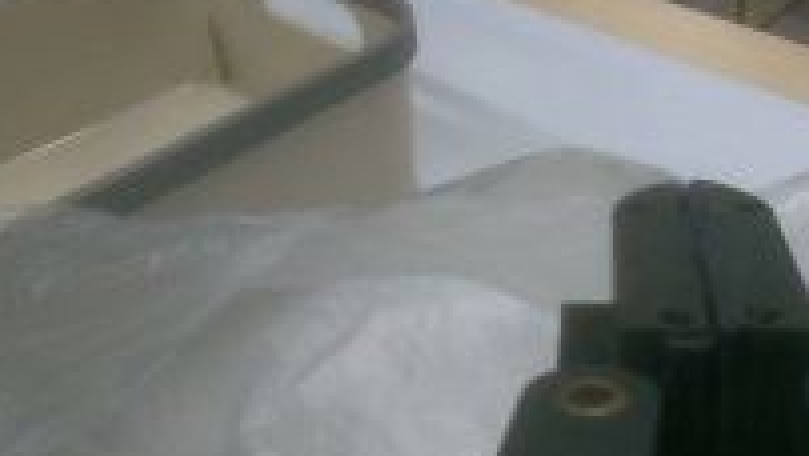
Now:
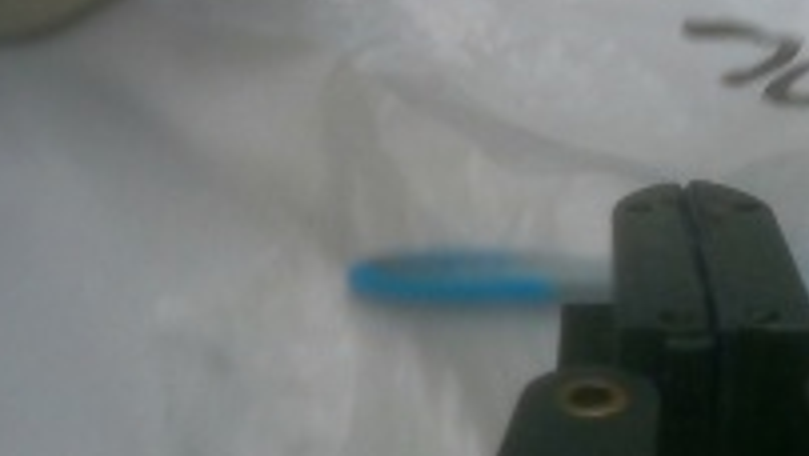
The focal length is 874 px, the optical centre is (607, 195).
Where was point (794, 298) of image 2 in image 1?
on the gripper
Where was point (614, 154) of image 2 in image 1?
out of view
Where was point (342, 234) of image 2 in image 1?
out of view
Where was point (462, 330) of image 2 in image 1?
out of view
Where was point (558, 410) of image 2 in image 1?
on the gripper
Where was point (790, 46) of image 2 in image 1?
out of view
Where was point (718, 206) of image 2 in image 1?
on the gripper
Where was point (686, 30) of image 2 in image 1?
out of view
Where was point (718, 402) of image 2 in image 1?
on the gripper
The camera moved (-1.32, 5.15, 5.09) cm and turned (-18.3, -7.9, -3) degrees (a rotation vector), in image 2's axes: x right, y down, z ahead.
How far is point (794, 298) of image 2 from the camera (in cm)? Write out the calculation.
Match in image 1: it moves with the camera, so can't triangulate
Estimated depth ≈ 8.5 cm
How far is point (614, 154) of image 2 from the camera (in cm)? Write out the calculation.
Match in image 1: out of view, so can't triangulate
Estimated depth ≈ 22.3 cm
